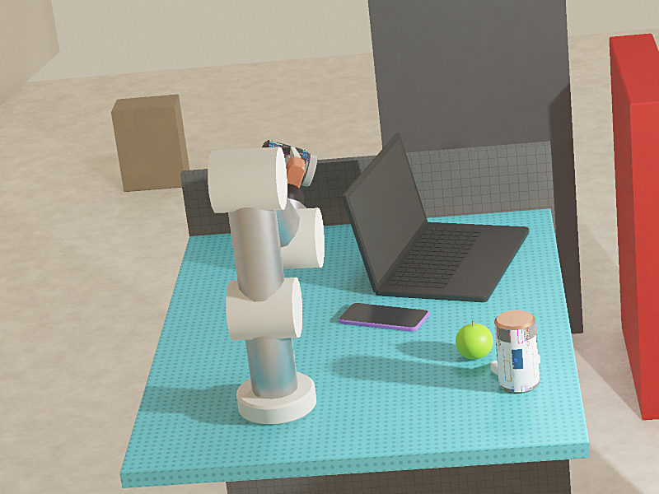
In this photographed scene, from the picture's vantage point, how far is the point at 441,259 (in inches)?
133.53

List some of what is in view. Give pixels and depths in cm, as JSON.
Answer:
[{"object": "laptop", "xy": [419, 244], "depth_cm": 346.8}, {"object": "can", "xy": [516, 351], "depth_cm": 288.2}]

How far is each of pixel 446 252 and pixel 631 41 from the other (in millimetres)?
1531

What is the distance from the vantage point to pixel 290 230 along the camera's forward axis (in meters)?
2.866

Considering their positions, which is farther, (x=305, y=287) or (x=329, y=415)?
(x=305, y=287)

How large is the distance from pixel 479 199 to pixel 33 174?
3.442 m

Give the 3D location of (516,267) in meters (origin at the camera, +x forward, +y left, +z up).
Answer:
(3.358, -0.347, -0.038)

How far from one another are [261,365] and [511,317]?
1.344ft

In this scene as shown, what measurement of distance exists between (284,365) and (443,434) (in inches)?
11.07

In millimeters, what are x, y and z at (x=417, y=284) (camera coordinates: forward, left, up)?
(3304, -161, -69)

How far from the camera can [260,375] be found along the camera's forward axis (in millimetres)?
2901

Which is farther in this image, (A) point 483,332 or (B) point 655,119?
(B) point 655,119

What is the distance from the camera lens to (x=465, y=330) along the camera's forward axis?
118.95 inches

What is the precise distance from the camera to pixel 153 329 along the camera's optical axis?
17.886ft

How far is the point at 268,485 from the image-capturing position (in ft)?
12.980

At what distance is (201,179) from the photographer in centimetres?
366.6

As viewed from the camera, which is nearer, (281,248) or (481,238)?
(281,248)

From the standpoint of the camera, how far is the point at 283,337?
287.3 centimetres
